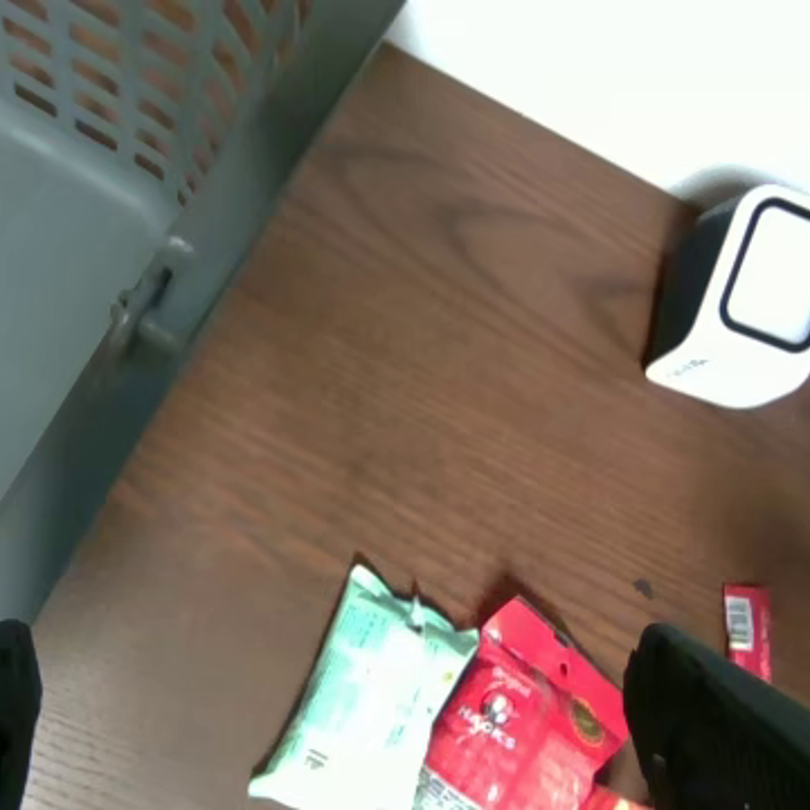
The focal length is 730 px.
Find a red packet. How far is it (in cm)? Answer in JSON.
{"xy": [750, 604], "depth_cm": 48.3}
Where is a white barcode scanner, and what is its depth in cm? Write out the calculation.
Pixel: (754, 280)
Edges: (708, 402), (788, 189)
Size in pixels = √((788 − 708)² + (402 − 189)²) = 228 px
Real size ≈ 14.1 cm
Depth = focal length × real size ÷ size in pixels = 730 × 14.1 ÷ 228 = 45.1 cm
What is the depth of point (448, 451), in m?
0.456
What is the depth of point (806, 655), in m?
0.490
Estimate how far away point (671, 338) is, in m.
0.470
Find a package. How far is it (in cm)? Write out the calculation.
Pixel: (394, 655)
Edges: (308, 682), (428, 739)
Size in pixels = √((428 − 308)² + (739 − 682)²) = 133 px
Real size ≈ 7.1 cm
Depth = focal length × real size ÷ size in pixels = 730 × 7.1 ÷ 133 = 39.0 cm
